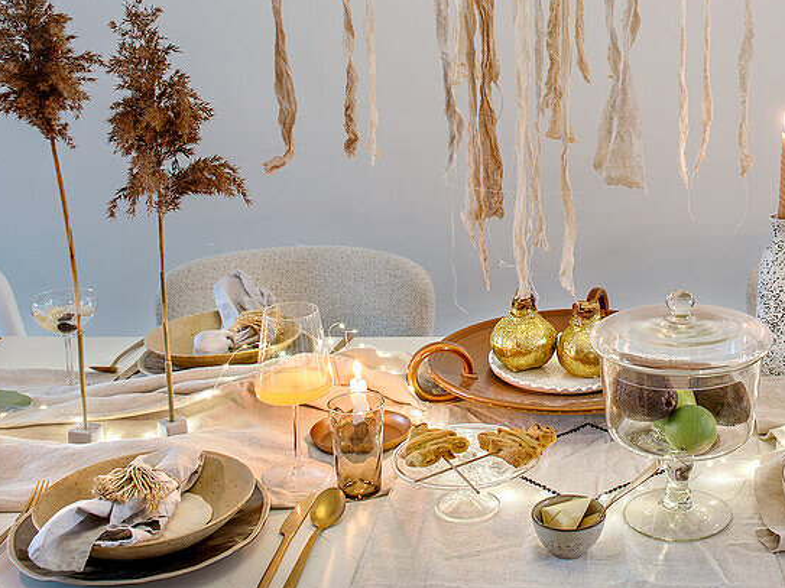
| the ceramic dinner plate at (149, 568) depth from viewpoint | 148 cm. |
| camera-to-champagne coupe glass at (292, 386) distance | 173 cm. |
| lens-to-surface at (379, 581) distance | 145 cm. |
| the stacked plate at (172, 546) distance from viewpoint | 148 cm. |
| the wooden serving tray at (483, 379) range from camera | 187 cm. |
